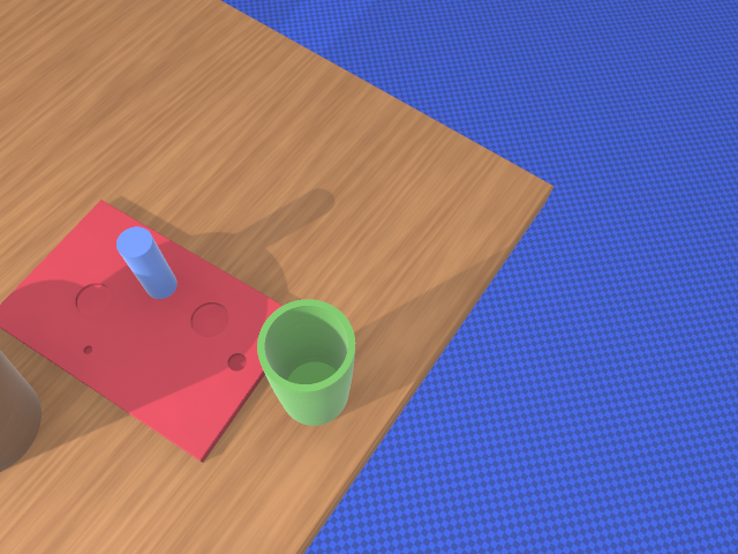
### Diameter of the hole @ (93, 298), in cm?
2 centimeters

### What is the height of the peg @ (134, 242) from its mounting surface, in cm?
6 centimeters

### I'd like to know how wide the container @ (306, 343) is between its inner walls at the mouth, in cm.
4 centimeters

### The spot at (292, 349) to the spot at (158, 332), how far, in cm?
10 centimeters

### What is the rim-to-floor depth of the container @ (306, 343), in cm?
8 centimeters

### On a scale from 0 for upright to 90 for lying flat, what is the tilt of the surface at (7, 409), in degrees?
9 degrees

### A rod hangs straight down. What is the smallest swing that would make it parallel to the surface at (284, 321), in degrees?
1 degree

